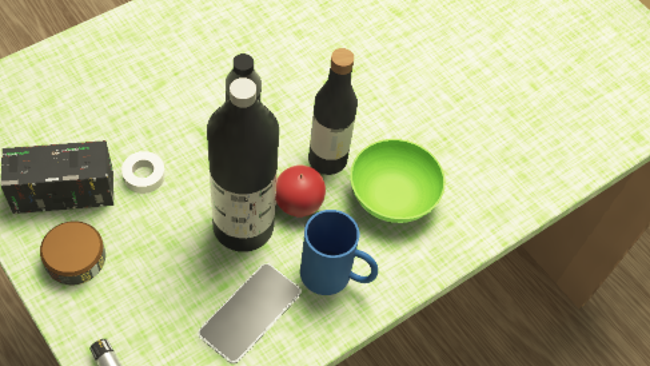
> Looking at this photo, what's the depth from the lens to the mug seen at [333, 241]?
120.8 centimeters
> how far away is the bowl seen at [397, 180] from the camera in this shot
130.7 centimeters
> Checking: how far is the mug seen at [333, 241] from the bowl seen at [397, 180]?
16.1 centimeters
